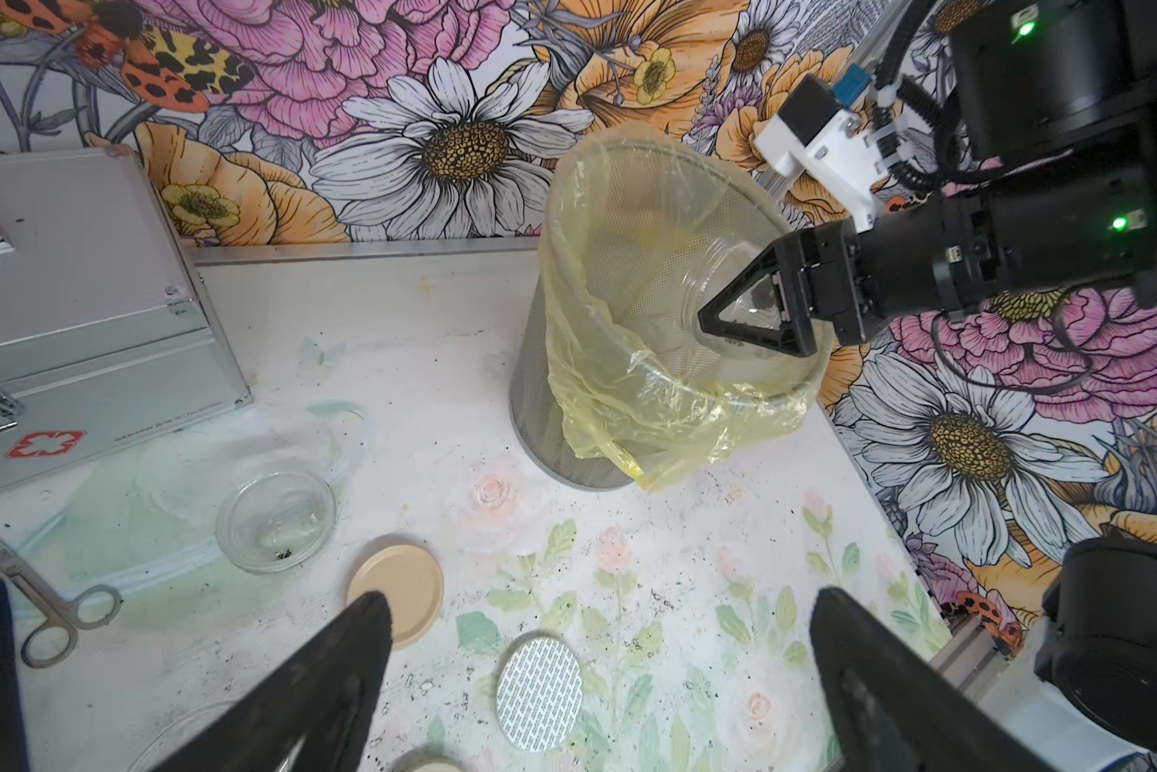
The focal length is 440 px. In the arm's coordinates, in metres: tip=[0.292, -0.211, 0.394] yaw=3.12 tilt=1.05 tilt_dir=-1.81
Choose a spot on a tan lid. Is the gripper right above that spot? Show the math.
Tan lid: at (403, 573)
Going straight down, the gripper lands at: (460, 643)
Offset right in the picture: about -0.061 m
Offset up in the picture: about 0.052 m
Picture right, in the arm's axes = (cos(yaw), sin(yaw)) = (cos(3.12), sin(3.12)) = (-1.000, 0.022)
Picture up, in the arm's axes = (-sin(yaw), cos(yaw)) = (-0.022, -1.000)
Move = offset right * picture right + offset up * picture up = -0.061 * (-1.000, 0.022) + 0.052 * (-0.022, -1.000) = (0.060, -0.053) m
Goal = tip + move = (0.292, -0.211) + (0.060, -0.053) = (0.352, -0.264) m
Distance to move = sqrt(0.060^2 + (-0.053)^2) = 0.080 m
Lined up (within 0.02 m)? 0.080 >= 0.02, so no
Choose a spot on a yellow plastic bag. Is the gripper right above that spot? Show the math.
Yellow plastic bag: at (657, 223)
Going straight down, the gripper lands at: (460, 643)
Offset right in the picture: about 0.128 m
Offset up in the picture: about 0.366 m
Picture right, in the arm's axes = (cos(yaw), sin(yaw)) = (cos(3.12), sin(3.12)) = (-1.000, 0.022)
Picture up, in the arm's axes = (-sin(yaw), cos(yaw)) = (-0.022, -1.000)
Move = offset right * picture right + offset up * picture up = 0.128 * (-1.000, 0.022) + 0.366 * (-0.022, -1.000) = (-0.136, -0.363) m
Goal = tip + move = (0.292, -0.211) + (-0.136, -0.363) = (0.156, -0.574) m
Distance to move = sqrt((-0.136)^2 + (-0.363)^2) = 0.388 m
Lined up (within 0.02 m)? 0.388 >= 0.02, so no
